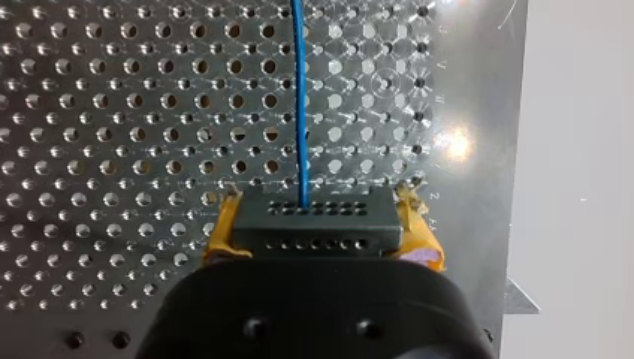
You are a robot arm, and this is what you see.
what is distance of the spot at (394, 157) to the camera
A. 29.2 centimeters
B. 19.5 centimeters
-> A
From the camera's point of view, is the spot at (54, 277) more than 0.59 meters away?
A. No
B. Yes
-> A
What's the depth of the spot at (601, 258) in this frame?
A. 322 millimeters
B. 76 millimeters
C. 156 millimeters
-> A
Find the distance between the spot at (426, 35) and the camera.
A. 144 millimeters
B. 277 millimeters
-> B
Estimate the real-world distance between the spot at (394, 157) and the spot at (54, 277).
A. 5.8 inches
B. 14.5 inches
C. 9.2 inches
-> C
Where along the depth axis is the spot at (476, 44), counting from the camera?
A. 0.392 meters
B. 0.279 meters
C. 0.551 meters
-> B
